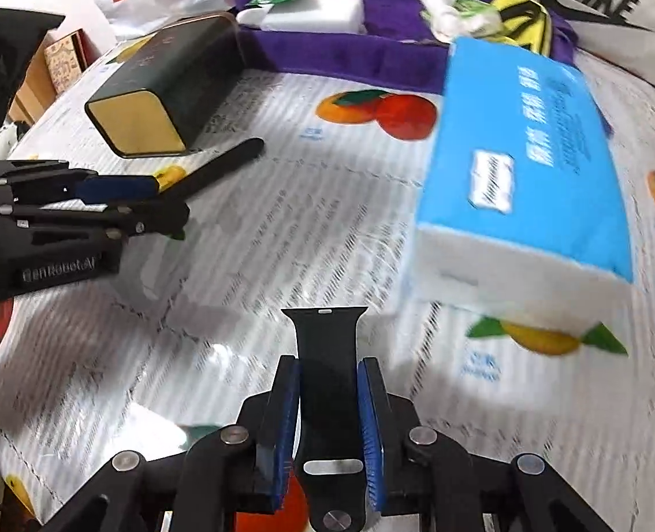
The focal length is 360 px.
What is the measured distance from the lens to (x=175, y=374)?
0.153 meters

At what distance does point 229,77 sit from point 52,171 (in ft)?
0.528

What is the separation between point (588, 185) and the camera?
4.30 inches

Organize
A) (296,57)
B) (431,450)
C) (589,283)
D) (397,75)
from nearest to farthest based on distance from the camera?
(431,450) → (589,283) → (397,75) → (296,57)

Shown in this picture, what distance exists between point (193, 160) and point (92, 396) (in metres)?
0.167

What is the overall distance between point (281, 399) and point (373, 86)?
0.235m

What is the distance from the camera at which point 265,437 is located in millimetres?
77

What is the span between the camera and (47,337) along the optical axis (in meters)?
0.173

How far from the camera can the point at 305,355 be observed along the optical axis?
0.128 m

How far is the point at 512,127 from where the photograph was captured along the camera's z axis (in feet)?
0.410

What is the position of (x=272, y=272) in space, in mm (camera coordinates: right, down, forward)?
(-27, 3, 174)

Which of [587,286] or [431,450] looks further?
[587,286]

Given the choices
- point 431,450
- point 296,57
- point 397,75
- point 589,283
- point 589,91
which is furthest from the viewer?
point 296,57

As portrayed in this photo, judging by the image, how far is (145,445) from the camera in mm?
137

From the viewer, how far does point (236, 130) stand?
23.9 cm

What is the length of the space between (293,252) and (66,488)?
0.185 metres

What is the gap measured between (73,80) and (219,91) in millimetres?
763

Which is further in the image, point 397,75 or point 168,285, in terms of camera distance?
point 397,75

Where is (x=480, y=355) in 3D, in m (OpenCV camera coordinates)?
(0.066, 0.038, 0.140)

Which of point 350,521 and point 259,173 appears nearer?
point 350,521

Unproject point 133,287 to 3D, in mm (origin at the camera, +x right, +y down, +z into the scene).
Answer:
(-110, 11, 181)

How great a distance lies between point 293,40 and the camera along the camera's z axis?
0.792 ft

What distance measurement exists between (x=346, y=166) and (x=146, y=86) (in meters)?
0.138
